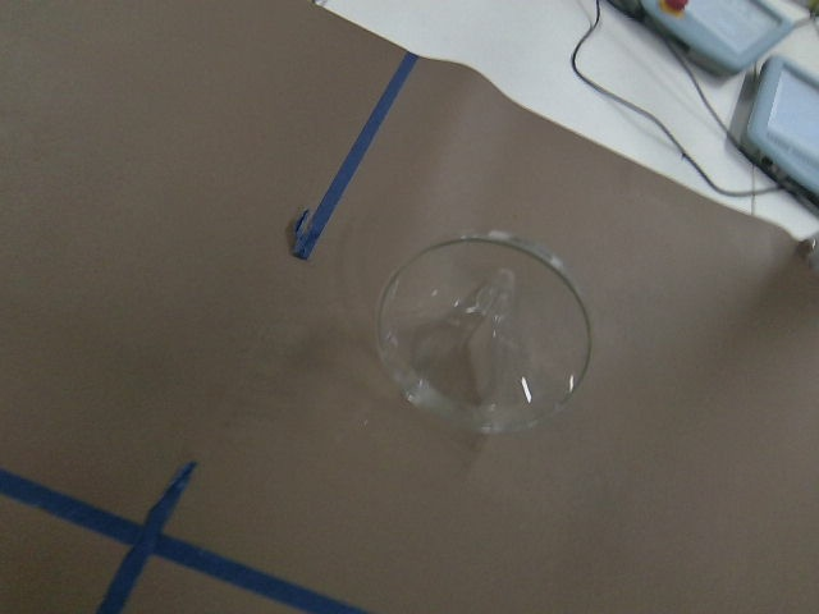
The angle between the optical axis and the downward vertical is 25°.
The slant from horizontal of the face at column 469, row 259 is 0°.
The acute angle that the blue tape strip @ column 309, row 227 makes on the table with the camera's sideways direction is 67°.
